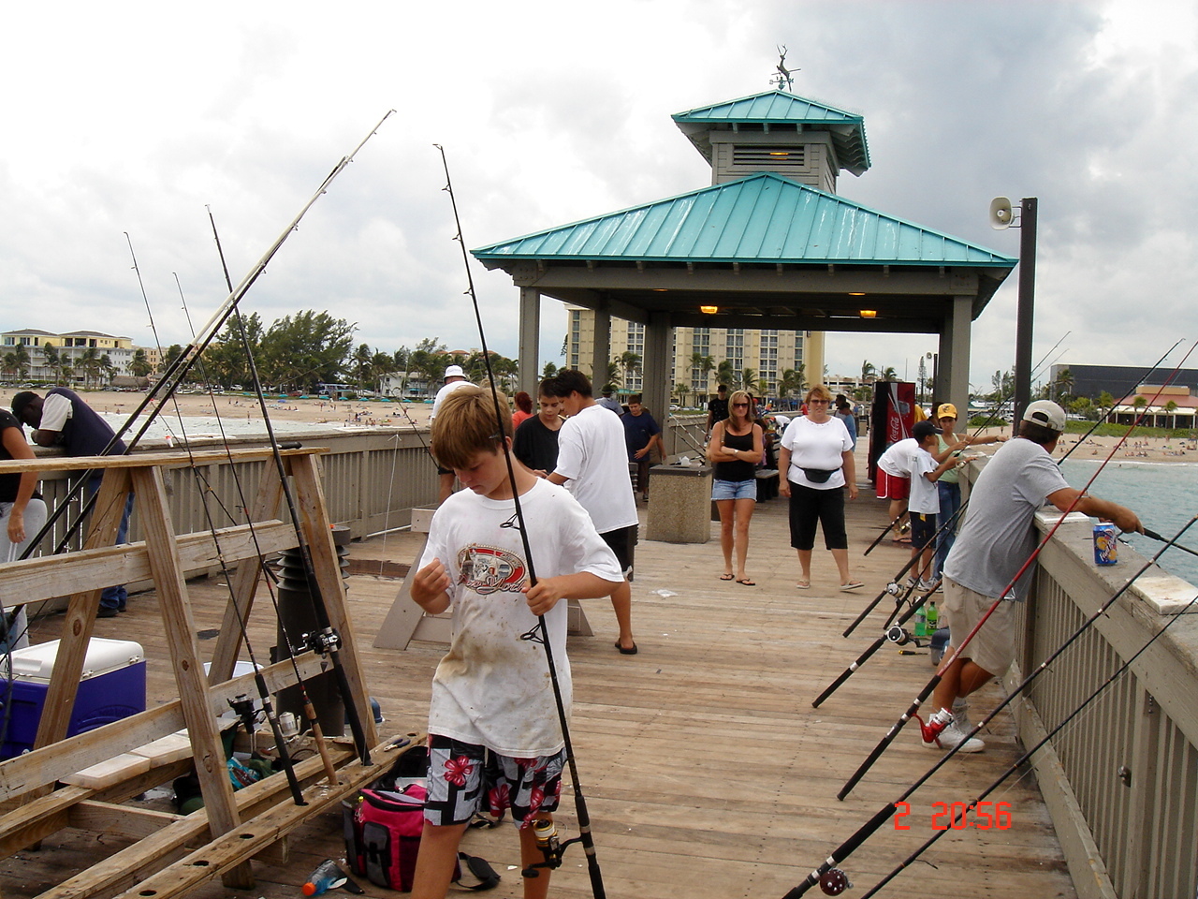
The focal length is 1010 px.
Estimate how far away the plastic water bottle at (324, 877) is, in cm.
344.7
